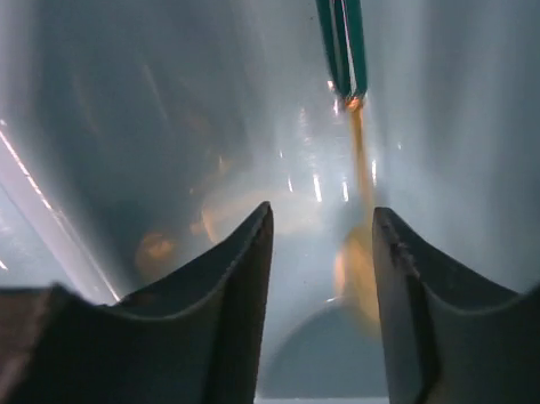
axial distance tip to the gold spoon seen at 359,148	29 mm
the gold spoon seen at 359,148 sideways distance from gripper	12 mm to the right
